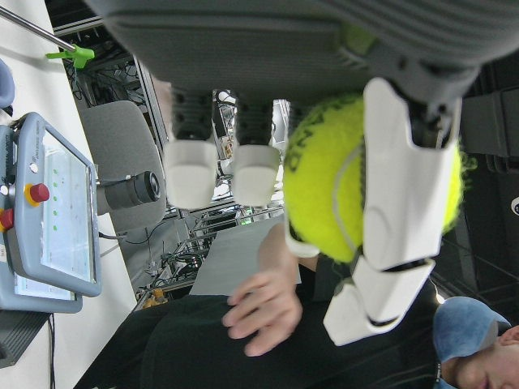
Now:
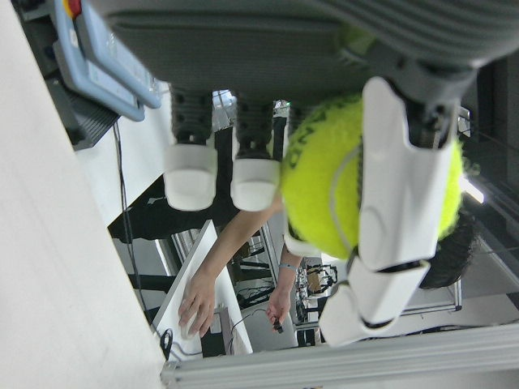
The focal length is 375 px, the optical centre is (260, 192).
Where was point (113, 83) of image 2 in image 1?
[46, 286]
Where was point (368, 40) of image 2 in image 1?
on the gripper
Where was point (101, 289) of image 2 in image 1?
out of view
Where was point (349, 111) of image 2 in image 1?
moved
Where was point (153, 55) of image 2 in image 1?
on the gripper
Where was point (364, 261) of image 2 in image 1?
on the gripper
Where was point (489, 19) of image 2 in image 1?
on the gripper
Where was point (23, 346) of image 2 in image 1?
out of view
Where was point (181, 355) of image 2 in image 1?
out of view
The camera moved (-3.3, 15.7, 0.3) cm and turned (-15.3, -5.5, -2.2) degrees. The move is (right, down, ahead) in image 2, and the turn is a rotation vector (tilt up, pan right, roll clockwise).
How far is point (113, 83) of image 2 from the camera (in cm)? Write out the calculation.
Match in image 1: (46, 286)
Lens distortion: small
Without the rotation = (46, 286) rotated by (15.3, 5.5, 2.2) degrees = (95, 175)
Shift in y = 175 - 83 = 92 px
Pixels from centre = 175 - 192 = -17 px
Depth = (focal length · move down - pixels from centre · move ahead) / shift = (375 · 15.7 - (-17) · 0.3) / 92 = (5887.5 - (-5.1)) / 92 = 5892.6 / 92 = 64.0 cm
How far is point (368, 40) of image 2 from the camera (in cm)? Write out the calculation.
Match in image 1: it moves with the camera, so can't triangulate
Depth by eye ≈ 7.8 cm
